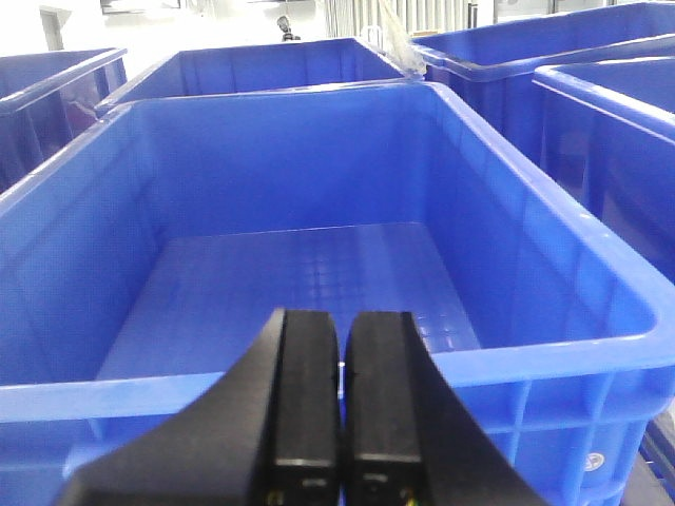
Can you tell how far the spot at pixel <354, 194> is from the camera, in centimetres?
Roughly 58.0 centimetres.

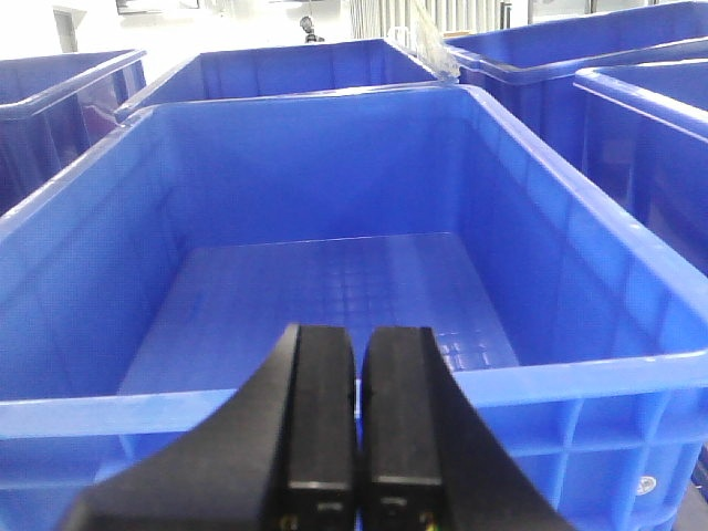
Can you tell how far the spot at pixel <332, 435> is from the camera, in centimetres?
Roughly 8.6 centimetres.

